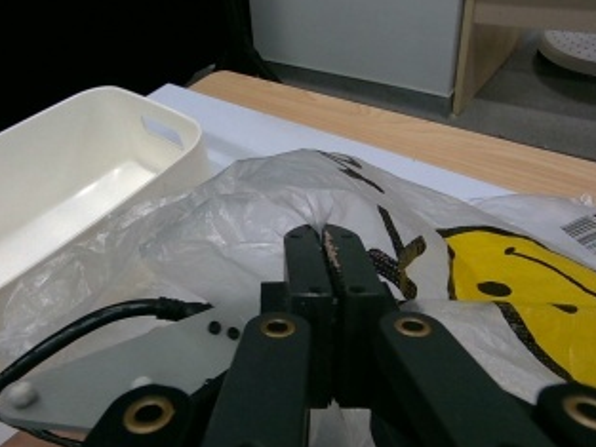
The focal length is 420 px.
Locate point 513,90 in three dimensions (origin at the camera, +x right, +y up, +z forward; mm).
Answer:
(782, 487, 1539)

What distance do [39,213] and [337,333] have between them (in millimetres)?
446

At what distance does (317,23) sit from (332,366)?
1720 mm

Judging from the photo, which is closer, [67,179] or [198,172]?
[198,172]

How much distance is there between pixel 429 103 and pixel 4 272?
145.4cm

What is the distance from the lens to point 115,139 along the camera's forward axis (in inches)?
17.62

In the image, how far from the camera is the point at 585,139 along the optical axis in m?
1.296

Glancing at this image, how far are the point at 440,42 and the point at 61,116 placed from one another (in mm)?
1280

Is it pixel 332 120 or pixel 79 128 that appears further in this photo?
pixel 332 120

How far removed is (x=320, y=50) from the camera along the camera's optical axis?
5.491 ft

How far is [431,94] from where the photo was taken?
4.949ft

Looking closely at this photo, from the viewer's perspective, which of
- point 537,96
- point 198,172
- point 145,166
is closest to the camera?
point 198,172

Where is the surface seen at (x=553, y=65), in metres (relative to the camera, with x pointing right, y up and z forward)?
(0.973, 0.605, 1.619)

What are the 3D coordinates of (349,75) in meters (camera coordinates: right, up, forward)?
(0.205, 0.597, 1.670)

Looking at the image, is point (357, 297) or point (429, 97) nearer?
point (357, 297)

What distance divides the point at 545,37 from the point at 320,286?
1.891m

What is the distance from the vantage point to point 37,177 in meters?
0.410

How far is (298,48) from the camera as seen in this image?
173.6 cm

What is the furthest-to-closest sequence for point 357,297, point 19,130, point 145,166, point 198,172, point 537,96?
point 537,96, point 145,166, point 19,130, point 198,172, point 357,297

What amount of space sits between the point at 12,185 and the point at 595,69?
1728 mm

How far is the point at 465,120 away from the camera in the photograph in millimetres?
1453

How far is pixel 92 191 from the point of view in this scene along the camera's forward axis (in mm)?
446

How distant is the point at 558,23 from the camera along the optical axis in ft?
3.819
